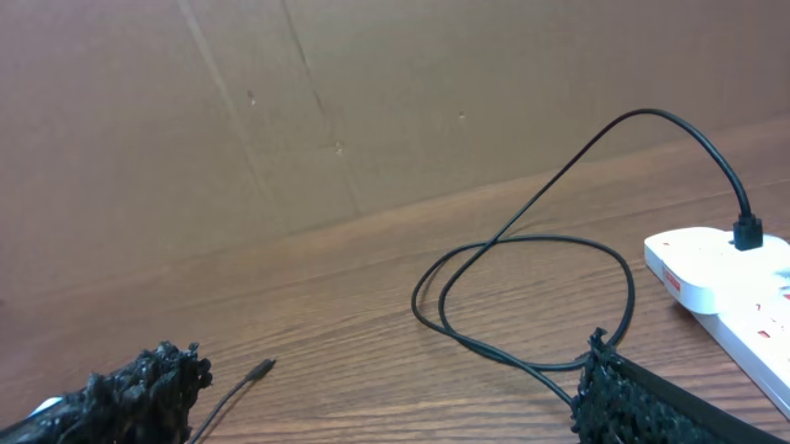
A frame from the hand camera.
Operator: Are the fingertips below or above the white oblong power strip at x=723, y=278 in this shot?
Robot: below
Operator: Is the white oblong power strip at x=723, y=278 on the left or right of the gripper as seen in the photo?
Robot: right
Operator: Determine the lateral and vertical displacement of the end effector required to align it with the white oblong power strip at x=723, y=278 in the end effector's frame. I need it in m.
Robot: 0.213 to the right, 0.069 down
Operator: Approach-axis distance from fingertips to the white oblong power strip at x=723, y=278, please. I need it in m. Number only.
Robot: 0.147
